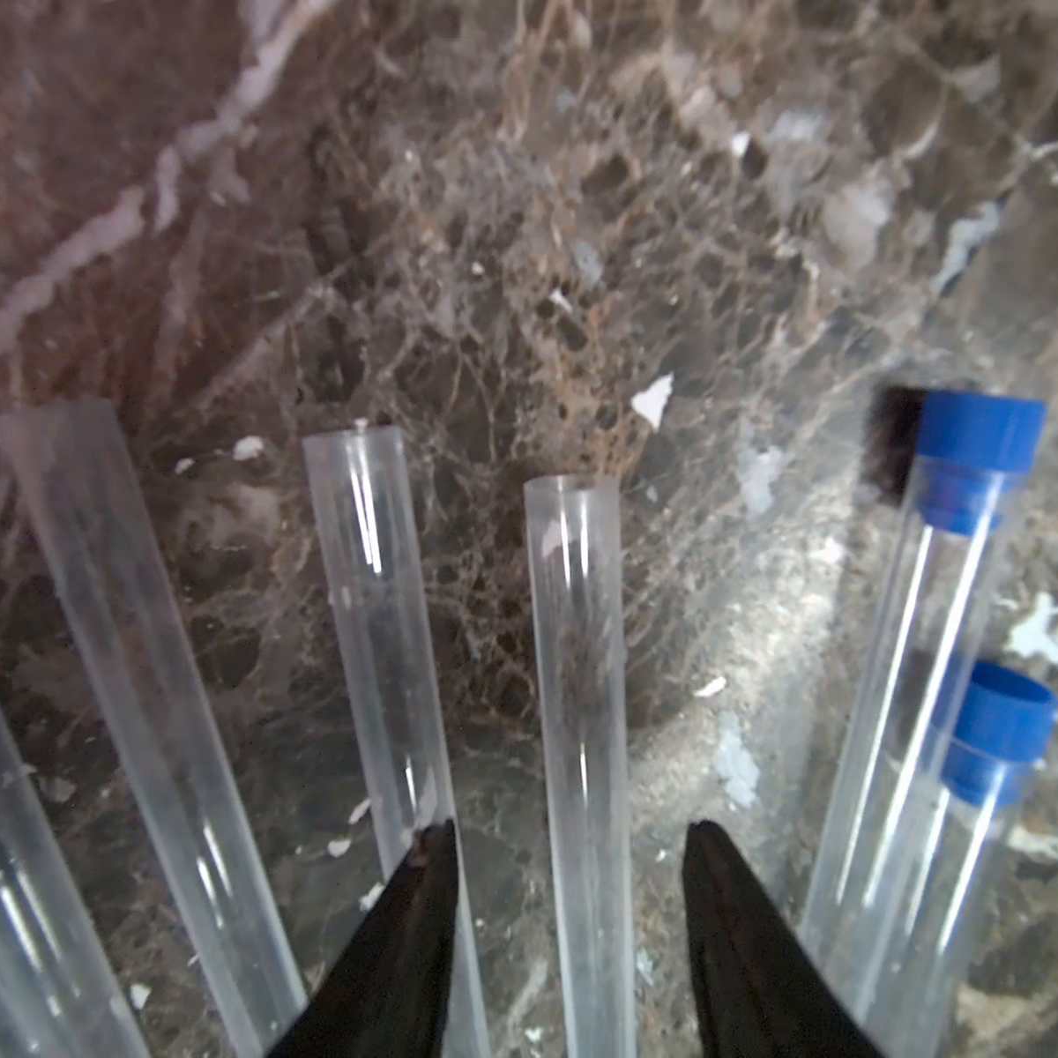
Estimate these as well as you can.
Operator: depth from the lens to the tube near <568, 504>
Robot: The camera is 103 mm from the tube near <568, 504>.
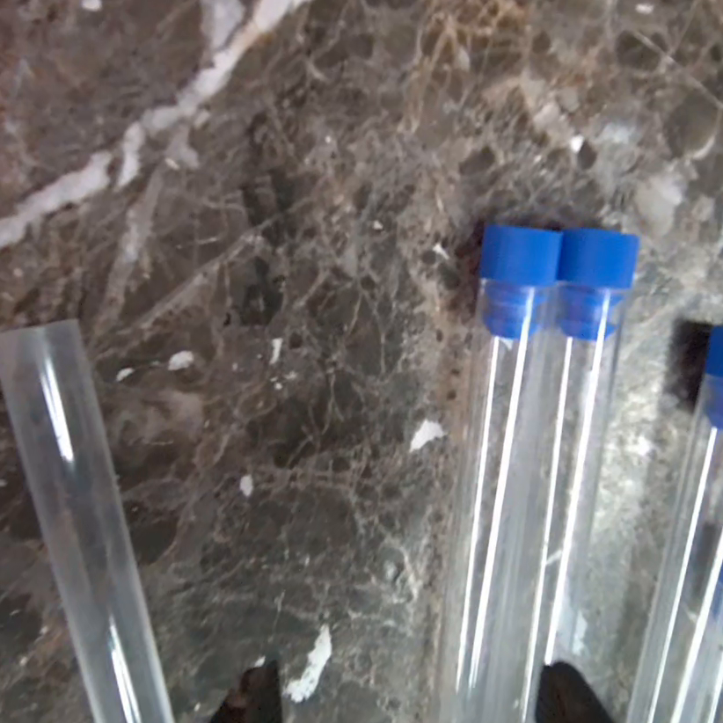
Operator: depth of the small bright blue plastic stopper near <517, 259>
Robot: The camera is 113 mm from the small bright blue plastic stopper near <517, 259>.
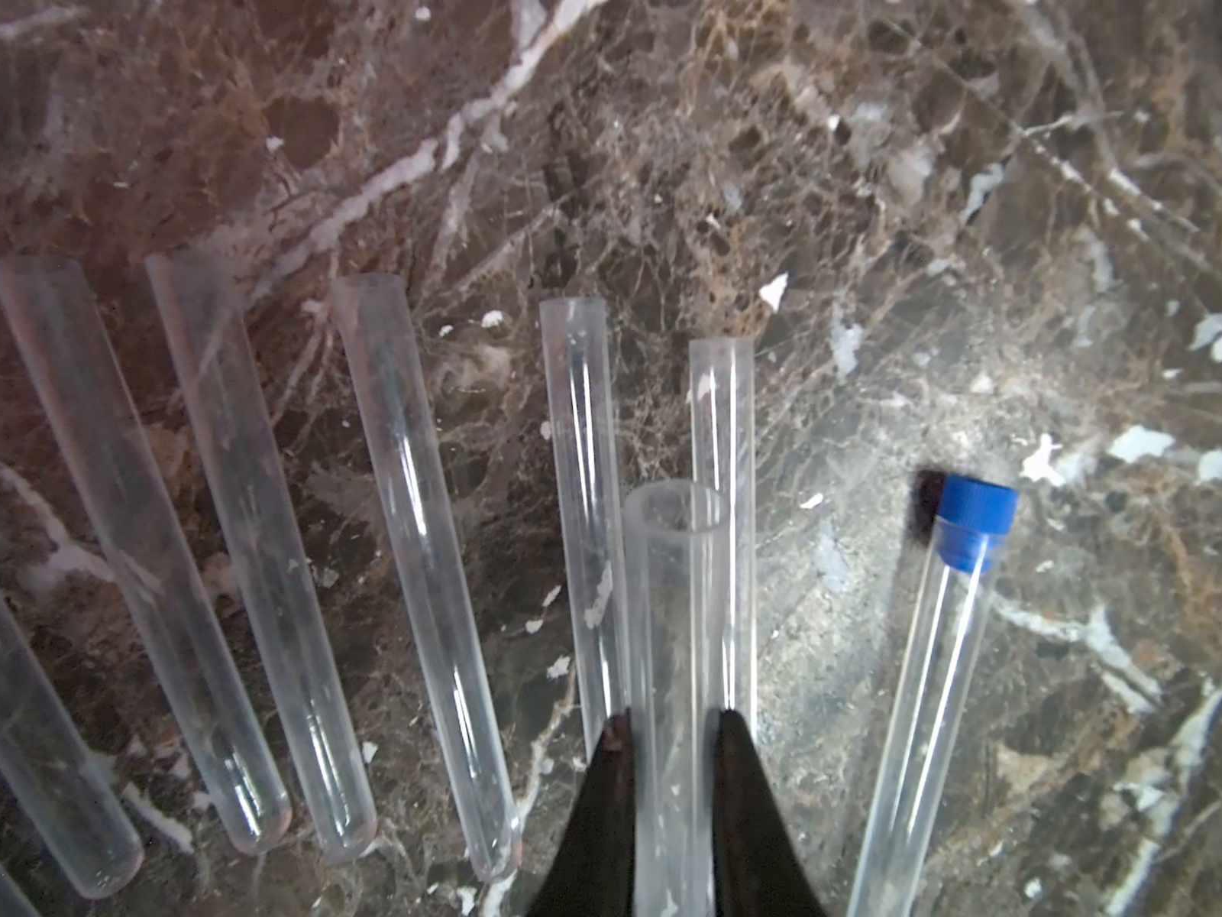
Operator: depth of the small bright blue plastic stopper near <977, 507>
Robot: The camera is 119 mm from the small bright blue plastic stopper near <977, 507>.
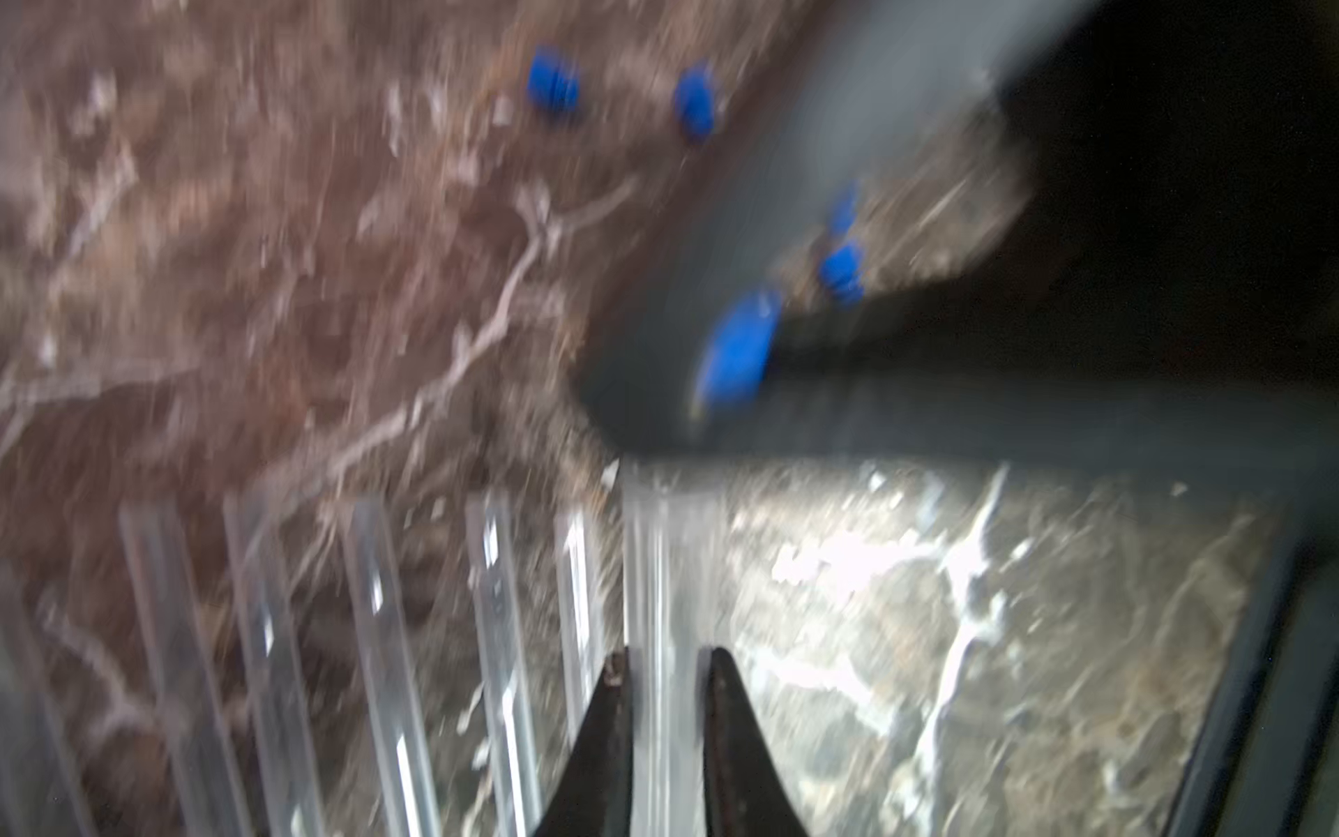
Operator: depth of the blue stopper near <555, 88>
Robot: The camera is 213 mm from the blue stopper near <555, 88>.
